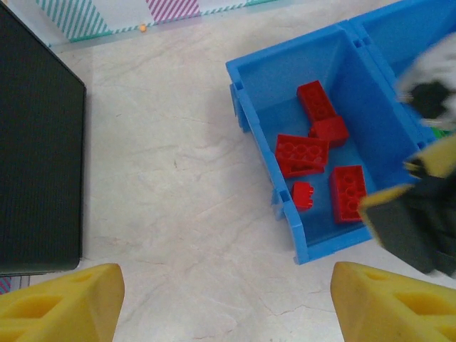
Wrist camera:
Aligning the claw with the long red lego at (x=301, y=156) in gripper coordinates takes 9.8 centimetres right and 6.5 centimetres down.
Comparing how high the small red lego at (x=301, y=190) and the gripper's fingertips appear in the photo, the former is higher.
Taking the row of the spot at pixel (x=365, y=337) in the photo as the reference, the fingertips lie above it.
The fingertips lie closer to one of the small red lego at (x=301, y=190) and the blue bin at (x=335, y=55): the small red lego.
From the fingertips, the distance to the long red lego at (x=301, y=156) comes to 28.3 centimetres.
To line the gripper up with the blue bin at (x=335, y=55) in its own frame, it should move 14.1 centimetres right and 5.1 centimetres up.
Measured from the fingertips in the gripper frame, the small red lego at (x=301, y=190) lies 9.6 centimetres right, 10.1 centimetres down and 23.3 centimetres forward.
